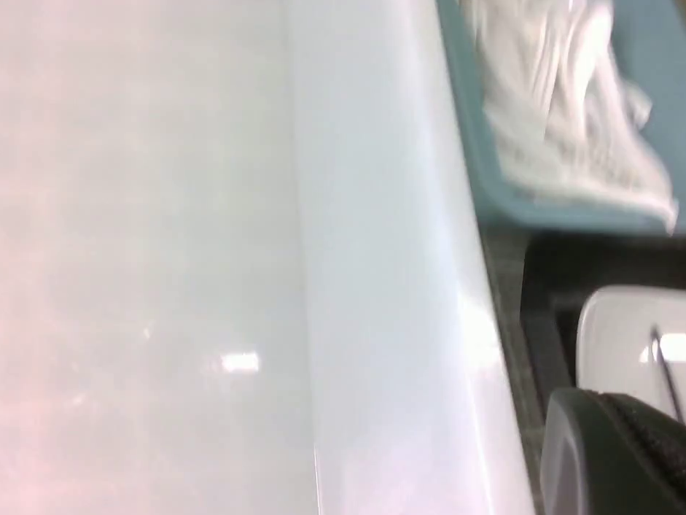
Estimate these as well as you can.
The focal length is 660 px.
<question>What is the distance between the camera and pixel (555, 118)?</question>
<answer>48.0cm</answer>
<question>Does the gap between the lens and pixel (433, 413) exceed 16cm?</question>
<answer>yes</answer>
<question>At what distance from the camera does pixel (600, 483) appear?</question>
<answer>8.8cm</answer>
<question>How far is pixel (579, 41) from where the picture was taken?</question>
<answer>49.0cm</answer>
